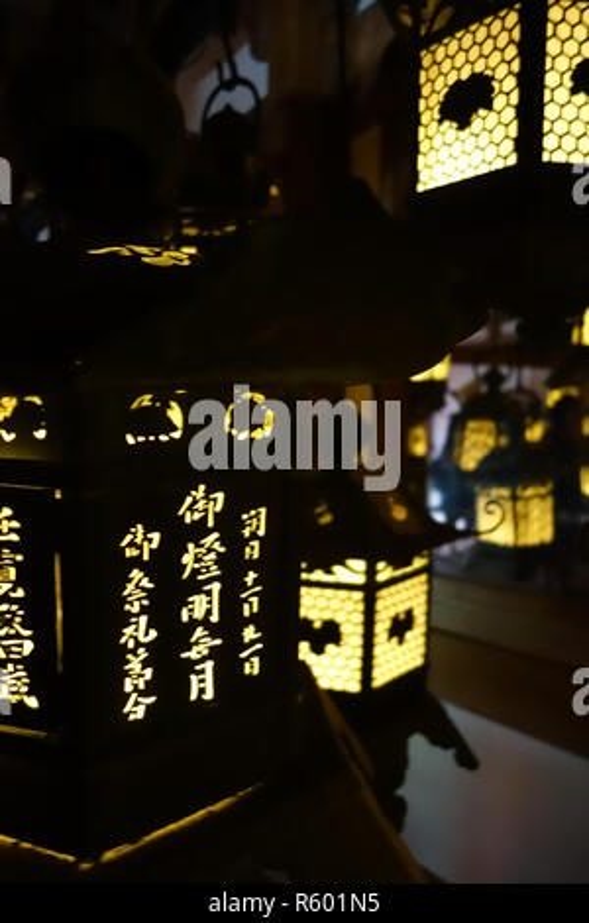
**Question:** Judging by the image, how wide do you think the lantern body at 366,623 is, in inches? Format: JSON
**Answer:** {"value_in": 8}

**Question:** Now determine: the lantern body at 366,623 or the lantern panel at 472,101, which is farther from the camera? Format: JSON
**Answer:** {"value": "lantern body"}

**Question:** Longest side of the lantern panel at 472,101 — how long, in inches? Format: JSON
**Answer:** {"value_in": 6}

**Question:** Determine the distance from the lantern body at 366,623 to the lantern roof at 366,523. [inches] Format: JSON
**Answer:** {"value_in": 6}

